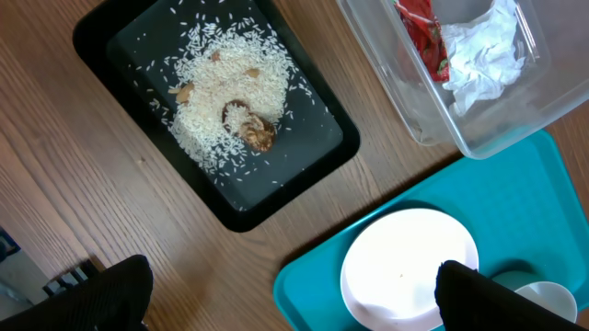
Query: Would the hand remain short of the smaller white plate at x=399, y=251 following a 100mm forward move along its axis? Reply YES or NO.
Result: YES
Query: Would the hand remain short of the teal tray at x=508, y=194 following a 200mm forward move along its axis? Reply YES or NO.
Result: YES
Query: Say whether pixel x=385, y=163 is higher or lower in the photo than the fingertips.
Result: higher
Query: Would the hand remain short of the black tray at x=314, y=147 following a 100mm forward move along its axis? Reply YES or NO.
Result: YES
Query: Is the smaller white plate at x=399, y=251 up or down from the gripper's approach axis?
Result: down
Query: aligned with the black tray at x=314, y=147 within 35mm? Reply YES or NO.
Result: NO
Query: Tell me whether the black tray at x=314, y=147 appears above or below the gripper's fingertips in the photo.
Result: above
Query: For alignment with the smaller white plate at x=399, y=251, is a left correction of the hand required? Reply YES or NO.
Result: NO
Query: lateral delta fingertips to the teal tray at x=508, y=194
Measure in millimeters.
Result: 287mm to the right
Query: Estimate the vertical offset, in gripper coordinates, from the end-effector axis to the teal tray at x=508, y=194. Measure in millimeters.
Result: 138mm down
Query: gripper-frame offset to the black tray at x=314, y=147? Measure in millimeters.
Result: 22mm to the right; 68mm down; 268mm forward
